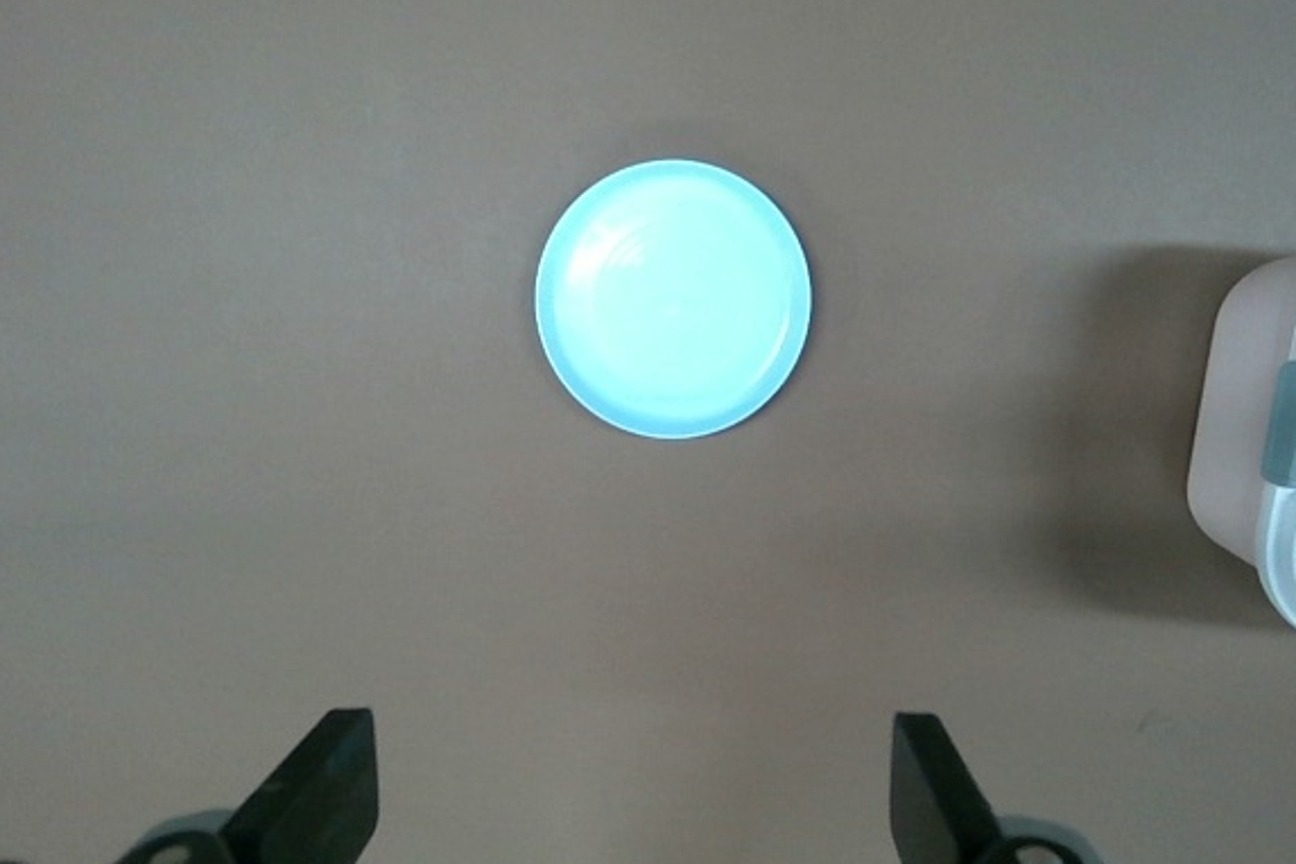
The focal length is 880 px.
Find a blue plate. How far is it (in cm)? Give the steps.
Position in the image: (672, 286)
Endpoints: (674, 161), (674, 437)
Size in pixels = 437 − 161 = 276 px
Physical size ≈ 18.5 cm
Distance = focal length × physical size ÷ size in pixels = 880 × 18.5 ÷ 276 = 59.0 cm
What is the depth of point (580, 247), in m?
0.595
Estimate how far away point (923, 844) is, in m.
0.131
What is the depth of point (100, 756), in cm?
68.1
